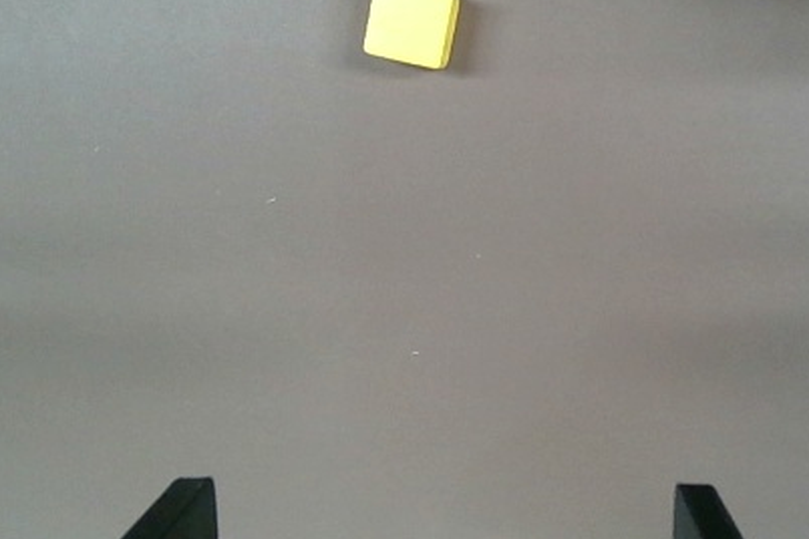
Prompt: lateral/vertical alignment correction for the yellow block at pixel (x=411, y=15)
I need it in cm. Answer in a sentence.
Response: Jog 4 centimetres left and 15 centimetres up.

